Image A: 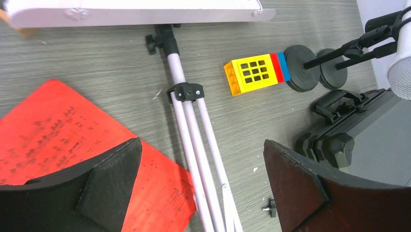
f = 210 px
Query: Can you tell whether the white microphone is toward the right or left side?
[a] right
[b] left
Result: [a] right
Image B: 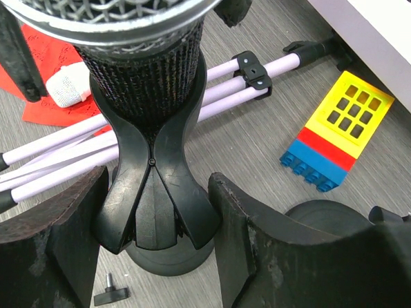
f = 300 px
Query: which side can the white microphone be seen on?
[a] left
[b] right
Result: [a] left
